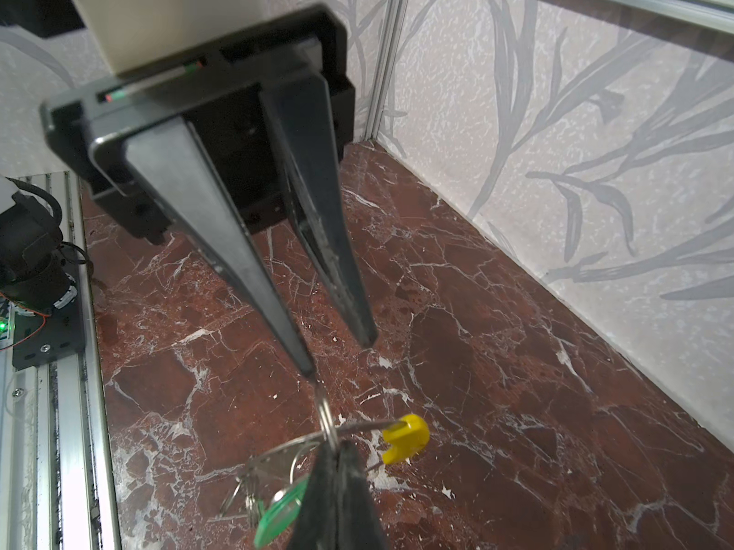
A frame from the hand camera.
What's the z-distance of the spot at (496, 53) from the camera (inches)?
Looks like 24.4 inches.
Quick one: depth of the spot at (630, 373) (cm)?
It's about 53.7 centimeters away.
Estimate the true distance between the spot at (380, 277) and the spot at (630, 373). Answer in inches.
Close to 16.3 inches.
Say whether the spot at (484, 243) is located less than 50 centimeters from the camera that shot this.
No
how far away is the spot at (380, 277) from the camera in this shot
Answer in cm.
Approximately 55.6 centimeters.
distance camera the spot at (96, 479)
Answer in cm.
About 28.7 centimeters from the camera.
